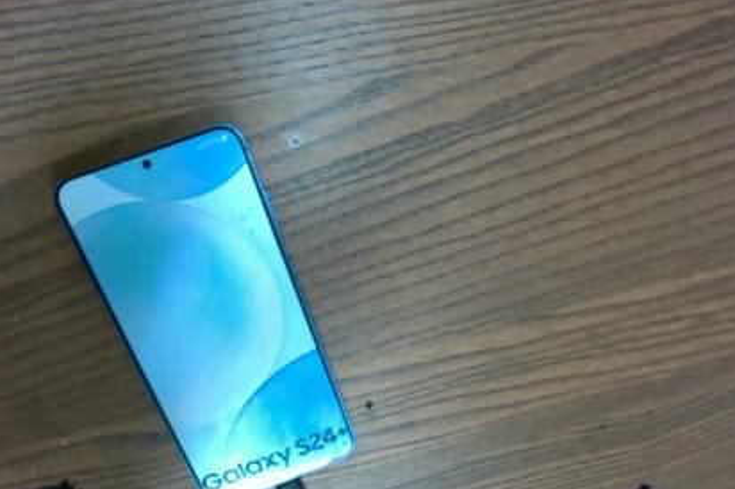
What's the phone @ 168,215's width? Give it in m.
~0.073 m.
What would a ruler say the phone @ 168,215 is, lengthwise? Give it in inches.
~6.1 in.
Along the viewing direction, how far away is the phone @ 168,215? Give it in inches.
~8.9 in.
